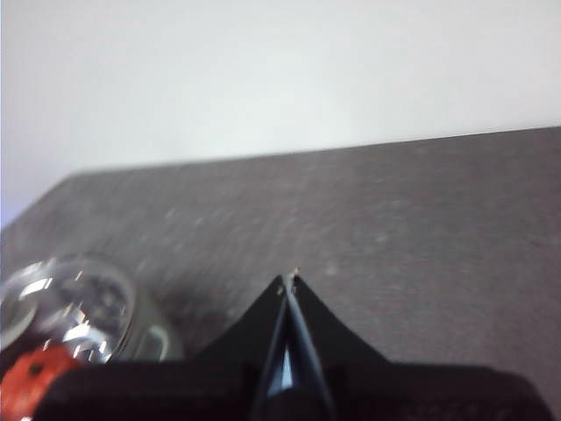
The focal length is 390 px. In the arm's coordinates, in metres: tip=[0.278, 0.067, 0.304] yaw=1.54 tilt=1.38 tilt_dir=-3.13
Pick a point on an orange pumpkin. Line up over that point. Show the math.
Orange pumpkin: at (26, 381)
Going straight down, the gripper lands: below the image
Error right in the image ≈ -0.288 m
Error up in the image ≈ 0.124 m
Image right, in the arm's axes = (cos(yaw), sin(yaw)) = (cos(1.54), sin(1.54)) = (0.031, 1.000)
Image up, in the arm's axes = (-sin(yaw), cos(yaw)) = (-1.000, 0.031)
Move = error right * image right + error up * image up = -0.288 * (0.031, 1.000) + 0.124 * (-1.000, 0.031) = (-0.133, -0.284) m
Goal = tip + move = (0.278, 0.067) + (-0.133, -0.284) = (0.145, -0.217) m
Distance to move = sqrt((-0.133)^2 + (-0.284)^2) = 0.314 m
Lined up to begin with (within 0.02 m)? 0.314 >= 0.02, so no
